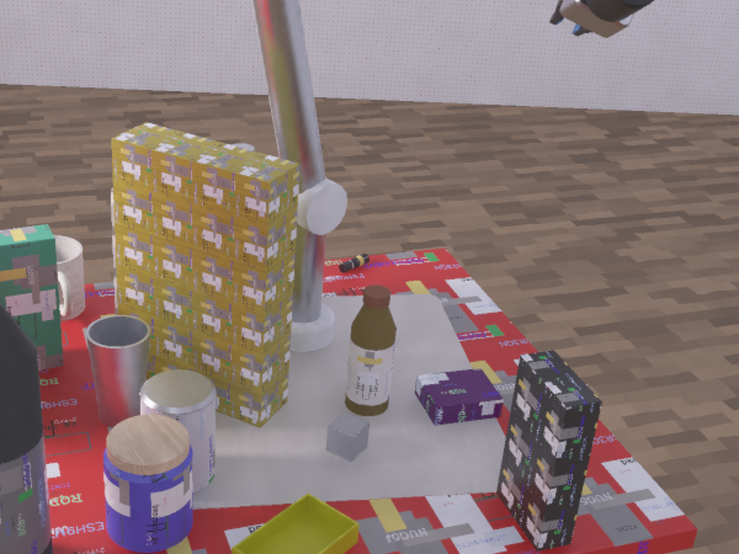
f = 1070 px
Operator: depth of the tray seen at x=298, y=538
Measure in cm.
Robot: 104 cm
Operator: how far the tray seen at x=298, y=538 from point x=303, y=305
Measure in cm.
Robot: 35 cm
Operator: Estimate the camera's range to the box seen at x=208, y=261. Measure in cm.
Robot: 113 cm
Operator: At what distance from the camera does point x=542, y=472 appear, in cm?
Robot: 103 cm
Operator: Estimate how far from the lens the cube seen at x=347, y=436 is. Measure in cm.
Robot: 114 cm
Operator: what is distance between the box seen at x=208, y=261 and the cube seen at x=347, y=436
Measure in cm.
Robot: 24 cm
